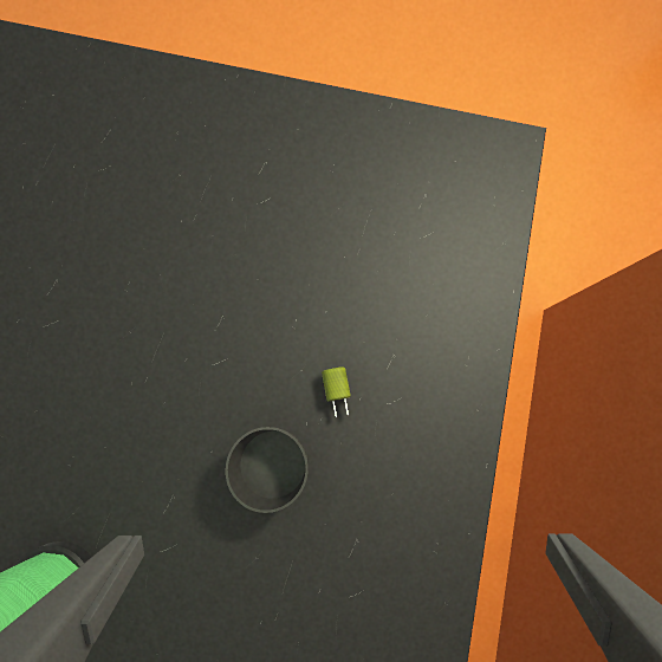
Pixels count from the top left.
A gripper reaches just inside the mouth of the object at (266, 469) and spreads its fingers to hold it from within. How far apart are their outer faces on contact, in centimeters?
7
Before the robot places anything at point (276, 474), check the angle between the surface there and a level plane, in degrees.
0
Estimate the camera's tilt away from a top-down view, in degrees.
11
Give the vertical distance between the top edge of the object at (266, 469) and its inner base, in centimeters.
5
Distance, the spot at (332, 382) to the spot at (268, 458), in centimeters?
11
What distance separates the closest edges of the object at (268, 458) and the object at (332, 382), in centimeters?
4
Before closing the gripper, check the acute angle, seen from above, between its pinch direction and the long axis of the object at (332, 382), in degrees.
80
